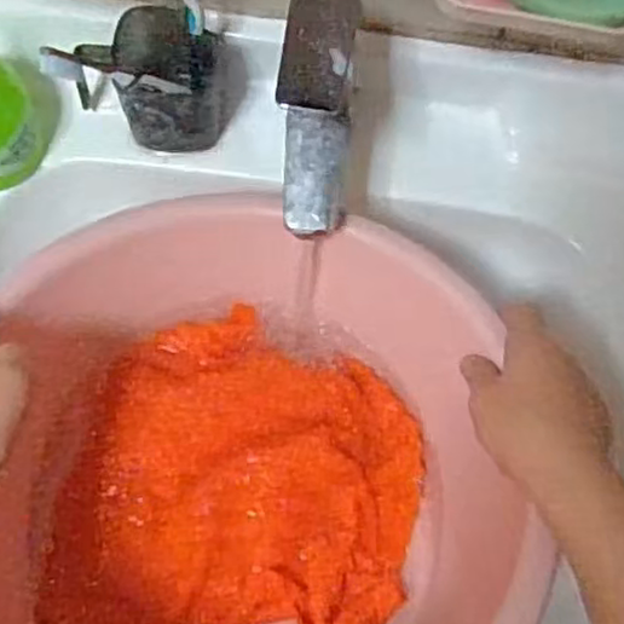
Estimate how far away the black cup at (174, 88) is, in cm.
62.5
